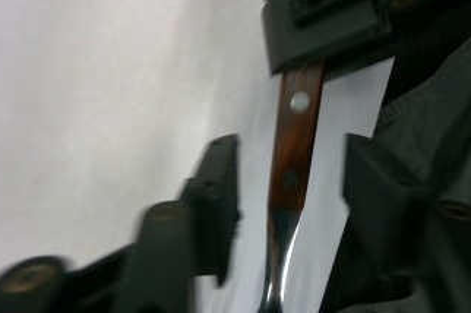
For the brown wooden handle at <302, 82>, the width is 0.4 inches.
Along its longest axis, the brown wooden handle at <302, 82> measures 1.6 inches.
